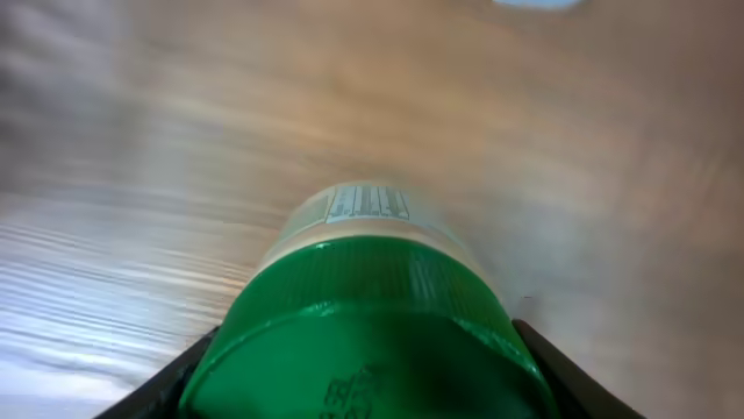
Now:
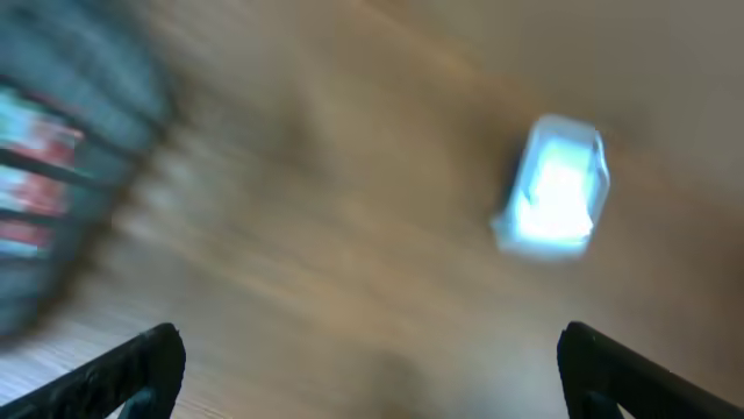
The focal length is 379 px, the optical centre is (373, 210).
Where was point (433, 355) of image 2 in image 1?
[425, 150]
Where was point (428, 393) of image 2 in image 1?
[426, 194]
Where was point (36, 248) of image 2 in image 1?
out of view
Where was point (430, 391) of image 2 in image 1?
[429, 191]
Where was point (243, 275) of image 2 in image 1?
[163, 93]
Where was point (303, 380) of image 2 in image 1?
[276, 204]
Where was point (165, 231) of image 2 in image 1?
[36, 52]
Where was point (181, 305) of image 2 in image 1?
[99, 145]
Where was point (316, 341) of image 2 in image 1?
[280, 158]
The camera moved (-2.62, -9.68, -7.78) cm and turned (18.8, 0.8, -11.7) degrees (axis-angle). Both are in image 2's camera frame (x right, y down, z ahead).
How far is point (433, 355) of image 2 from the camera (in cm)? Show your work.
In image 1: (425, 150)
Lens distortion: small
With the camera's turn undone = (425, 150) rotated by (-18.8, -0.8, 11.7) degrees = (418, 286)
Disparity in y = 286 - 355 = -69 px
Pixels from centre = 286 - 210 = 76 px
Depth = (focal length · move down - pixels from centre · move ahead) / disparity = (379 · (-9.68) - 76 · (-7.78)) / (-69) = (-3668.72 - (-591.28)) / (-69) = -3077.44 / (-69) = 44.6 cm
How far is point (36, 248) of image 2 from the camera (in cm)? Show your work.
In image 1: out of view, so can't triangulate
Depth by eye ≈ 32.6 cm
